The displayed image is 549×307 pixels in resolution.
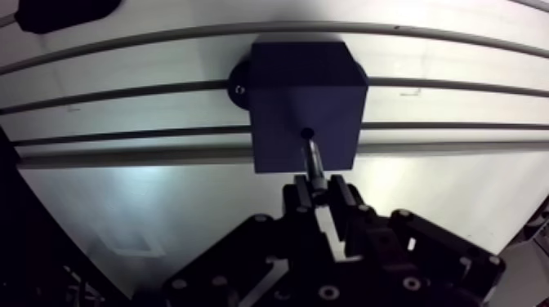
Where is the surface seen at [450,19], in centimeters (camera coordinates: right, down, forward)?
(15.8, -11.6, 21.0)

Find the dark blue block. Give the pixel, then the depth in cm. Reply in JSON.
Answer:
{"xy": [304, 81], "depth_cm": 19.0}

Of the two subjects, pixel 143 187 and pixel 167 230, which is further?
pixel 167 230

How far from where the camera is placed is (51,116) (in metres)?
0.279

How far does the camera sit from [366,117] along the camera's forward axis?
0.284m

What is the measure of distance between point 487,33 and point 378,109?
0.435ft

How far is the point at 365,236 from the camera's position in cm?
11.1

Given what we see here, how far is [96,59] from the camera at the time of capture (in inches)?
9.37

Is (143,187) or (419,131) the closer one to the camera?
(419,131)

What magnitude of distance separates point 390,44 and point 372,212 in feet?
0.536

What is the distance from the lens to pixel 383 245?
0.102 meters

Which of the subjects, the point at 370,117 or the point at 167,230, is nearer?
the point at 370,117

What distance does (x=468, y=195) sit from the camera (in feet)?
1.164

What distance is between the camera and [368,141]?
30.7 cm

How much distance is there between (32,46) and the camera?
22.2 cm

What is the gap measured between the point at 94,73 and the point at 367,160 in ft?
0.917

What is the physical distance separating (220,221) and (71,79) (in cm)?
24.0

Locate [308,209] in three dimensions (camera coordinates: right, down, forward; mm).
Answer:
(20, 23, 136)
